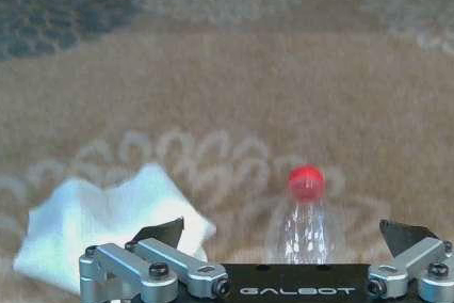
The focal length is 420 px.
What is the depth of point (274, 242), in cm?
36.0
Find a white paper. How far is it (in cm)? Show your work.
Location: (102, 217)
Edge pixels: (18, 251), (188, 203)
Apparent size = sqrt((188 - 18)**2 + (251 - 203)**2) = 177 px
Physical size ~ 14.2 cm
Depth = focal length * physical size / apparent size = 420 * 14.2 / 177 = 33.7 cm
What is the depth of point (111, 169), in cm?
42.3
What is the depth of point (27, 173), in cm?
41.3
